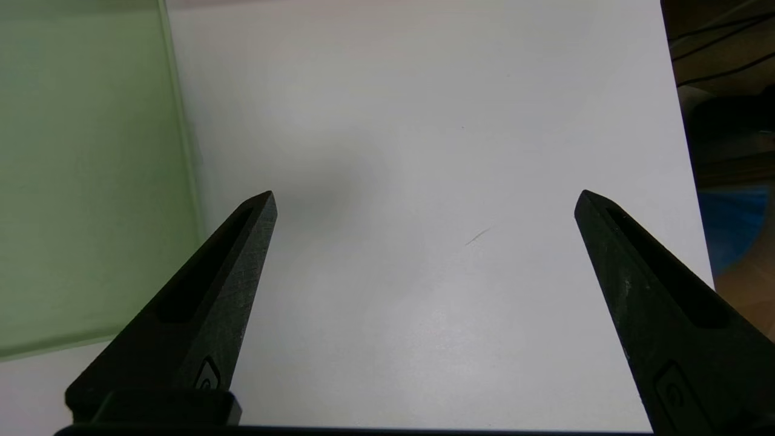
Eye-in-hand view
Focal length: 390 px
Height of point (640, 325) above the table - 21.7 centimeters
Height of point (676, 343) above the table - 23.0 centimeters
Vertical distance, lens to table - 29.7 centimeters
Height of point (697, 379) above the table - 23.5 centimeters
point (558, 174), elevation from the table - 0.0 centimeters
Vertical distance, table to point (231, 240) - 19.6 centimeters
